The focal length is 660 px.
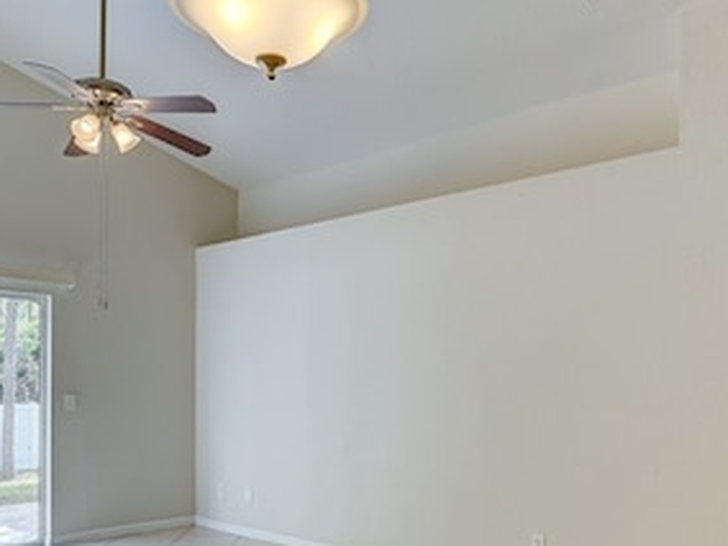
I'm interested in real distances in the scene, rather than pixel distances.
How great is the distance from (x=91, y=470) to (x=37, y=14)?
3615 mm

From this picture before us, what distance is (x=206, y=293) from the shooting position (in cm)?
667

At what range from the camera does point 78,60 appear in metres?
5.47

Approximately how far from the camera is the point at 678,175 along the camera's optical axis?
3636 mm

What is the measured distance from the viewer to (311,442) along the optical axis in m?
5.47

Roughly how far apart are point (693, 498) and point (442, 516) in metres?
1.78

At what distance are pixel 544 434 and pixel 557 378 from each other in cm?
37

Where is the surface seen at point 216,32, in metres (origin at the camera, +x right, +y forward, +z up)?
(-0.43, 2.15, 0.69)

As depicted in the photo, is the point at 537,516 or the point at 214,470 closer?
the point at 537,516

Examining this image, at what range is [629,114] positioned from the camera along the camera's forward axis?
170 inches

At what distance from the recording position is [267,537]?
5.70 m

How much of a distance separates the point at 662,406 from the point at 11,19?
5.19 m

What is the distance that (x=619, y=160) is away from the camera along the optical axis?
3931mm

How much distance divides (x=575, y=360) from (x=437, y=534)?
1.65m

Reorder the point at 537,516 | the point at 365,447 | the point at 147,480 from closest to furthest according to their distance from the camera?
the point at 537,516
the point at 365,447
the point at 147,480

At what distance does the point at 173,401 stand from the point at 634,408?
4.49 m

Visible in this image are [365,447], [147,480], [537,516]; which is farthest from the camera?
[147,480]

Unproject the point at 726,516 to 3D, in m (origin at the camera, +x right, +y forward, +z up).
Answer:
(1.92, 3.18, -1.29)

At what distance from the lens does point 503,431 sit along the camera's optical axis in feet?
13.8

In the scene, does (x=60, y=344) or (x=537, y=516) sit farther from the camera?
(x=60, y=344)

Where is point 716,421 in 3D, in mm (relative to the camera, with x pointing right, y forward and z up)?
(1888, 3295, -798)

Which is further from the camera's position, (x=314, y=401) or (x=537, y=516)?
(x=314, y=401)

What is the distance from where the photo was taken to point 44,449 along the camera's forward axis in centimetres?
572
